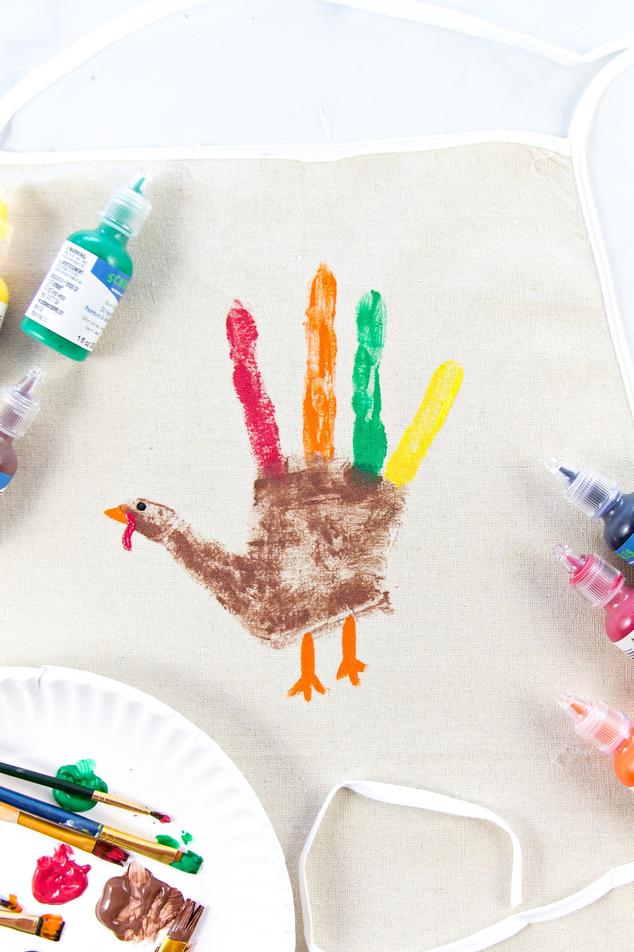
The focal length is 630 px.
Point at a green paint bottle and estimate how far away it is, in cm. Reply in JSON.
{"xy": [90, 276], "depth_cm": 30.1}
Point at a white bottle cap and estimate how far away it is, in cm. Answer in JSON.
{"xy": [586, 486], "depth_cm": 30.7}
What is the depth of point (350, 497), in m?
0.33
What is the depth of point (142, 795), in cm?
31.4
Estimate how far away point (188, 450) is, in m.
0.33
